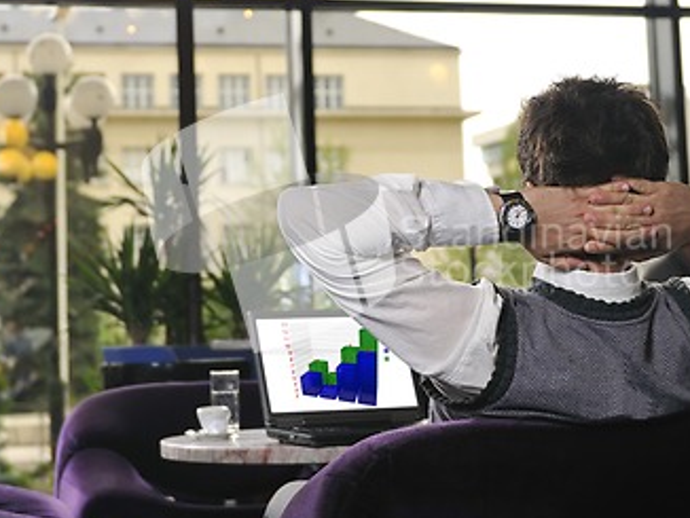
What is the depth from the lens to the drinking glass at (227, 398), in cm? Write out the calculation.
Edge pixels: (230, 370), (230, 431)
True size across the view ≈ 16.9 cm
Size in pixels = 431 − 370 = 61 px
Focal length ≈ 1500 px
Depth = focal length × true size ÷ size in pixels = 1500 × 16.9 ÷ 61 = 415.6 cm
